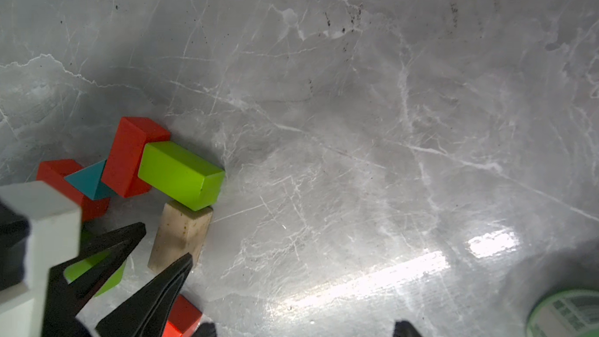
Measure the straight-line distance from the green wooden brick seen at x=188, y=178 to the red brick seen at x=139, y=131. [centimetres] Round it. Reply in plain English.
The red brick seen at x=139, y=131 lies at a distance from the green wooden brick seen at x=188, y=178 of about 6 cm.
